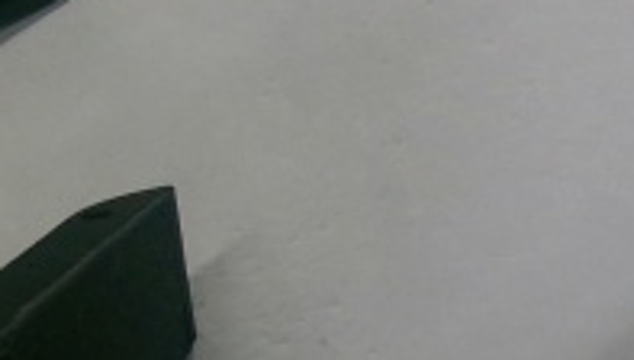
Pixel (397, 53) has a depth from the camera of 12 centimetres.
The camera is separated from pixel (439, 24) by 12 centimetres.
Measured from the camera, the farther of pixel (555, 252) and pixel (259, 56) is pixel (259, 56).
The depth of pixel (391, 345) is 10 centimetres.
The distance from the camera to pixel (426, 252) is 10 centimetres.
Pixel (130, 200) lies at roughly 9 centimetres from the camera.
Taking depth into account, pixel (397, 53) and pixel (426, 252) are 4 centimetres apart.
